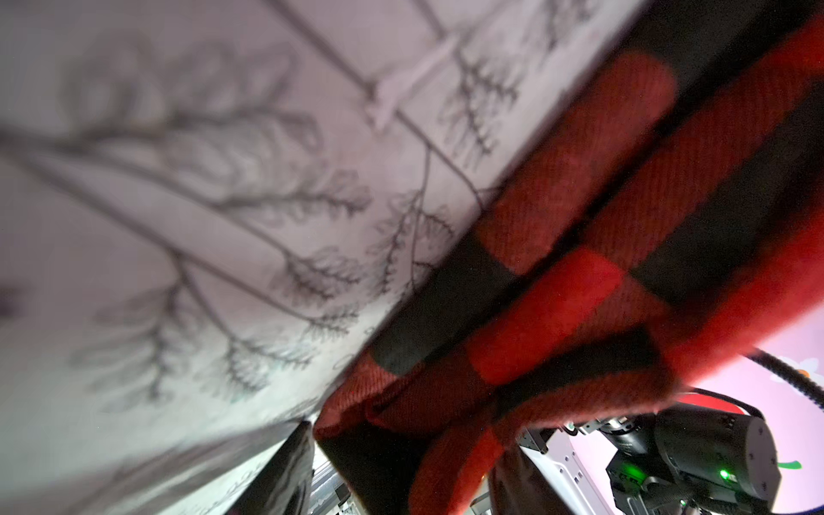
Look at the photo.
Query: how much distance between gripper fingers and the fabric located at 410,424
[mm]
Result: 15 mm, roughly.
